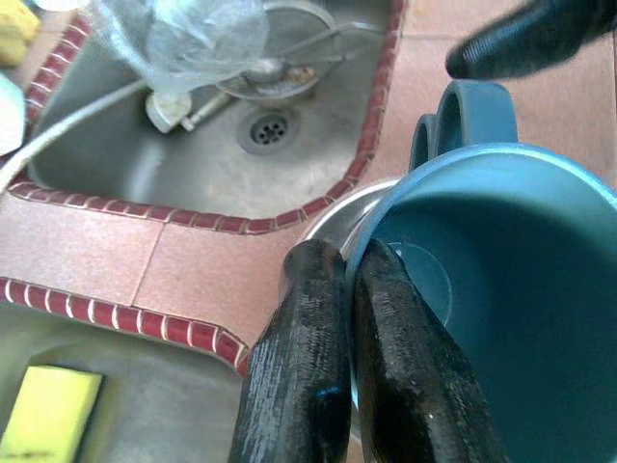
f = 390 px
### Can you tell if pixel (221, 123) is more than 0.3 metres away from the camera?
yes

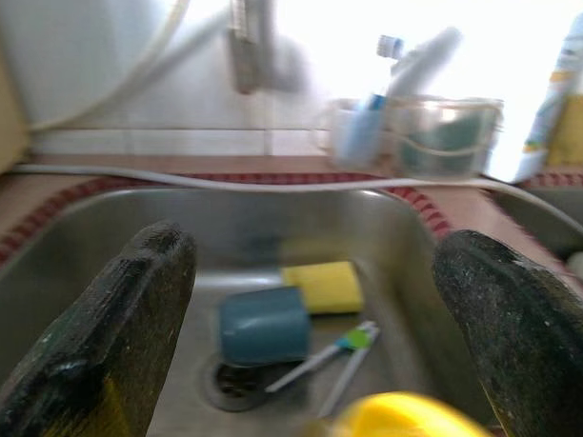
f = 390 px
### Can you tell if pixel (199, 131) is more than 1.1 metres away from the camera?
no

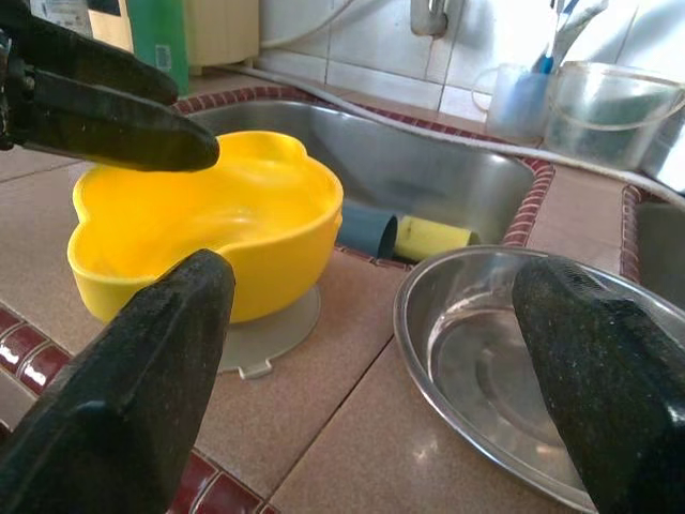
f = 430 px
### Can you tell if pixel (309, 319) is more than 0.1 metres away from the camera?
yes

